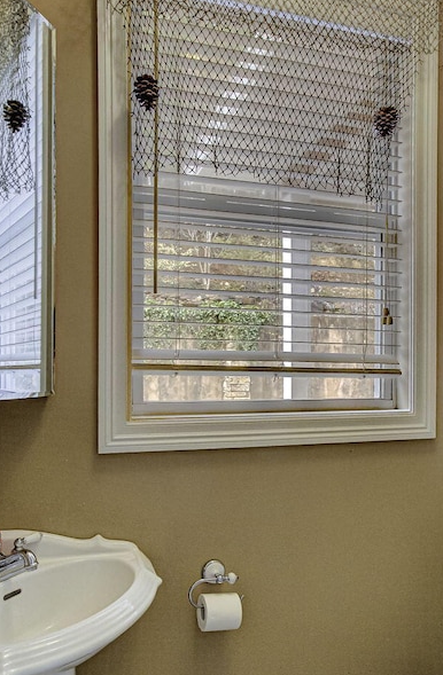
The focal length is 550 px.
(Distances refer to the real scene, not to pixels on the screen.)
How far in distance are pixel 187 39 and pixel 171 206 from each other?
17.8 inches

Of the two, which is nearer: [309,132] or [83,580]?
[83,580]

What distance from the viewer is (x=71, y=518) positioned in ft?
4.76

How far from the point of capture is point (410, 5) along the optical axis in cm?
184

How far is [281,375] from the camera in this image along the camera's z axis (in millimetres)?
1671

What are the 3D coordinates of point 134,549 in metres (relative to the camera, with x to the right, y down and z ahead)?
(-0.23, 0.58, 1.44)

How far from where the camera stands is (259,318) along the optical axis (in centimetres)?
169

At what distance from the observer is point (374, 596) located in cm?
169

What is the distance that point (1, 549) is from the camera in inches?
52.1

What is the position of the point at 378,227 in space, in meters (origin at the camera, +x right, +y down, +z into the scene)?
(0.52, -0.35, 1.83)

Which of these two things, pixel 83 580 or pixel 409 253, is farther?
pixel 409 253

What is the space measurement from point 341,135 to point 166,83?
1.84 feet

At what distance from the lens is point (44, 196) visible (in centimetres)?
146

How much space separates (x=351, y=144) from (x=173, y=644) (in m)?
1.61

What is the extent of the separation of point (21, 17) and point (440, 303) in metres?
1.42

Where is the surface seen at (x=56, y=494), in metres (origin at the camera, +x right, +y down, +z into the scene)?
(-0.44, 0.42, 1.45)

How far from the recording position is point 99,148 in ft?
5.05

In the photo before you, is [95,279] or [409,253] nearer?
[95,279]

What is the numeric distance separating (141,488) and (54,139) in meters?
0.96

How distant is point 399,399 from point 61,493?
1.11 m

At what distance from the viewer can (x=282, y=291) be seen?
1741 mm
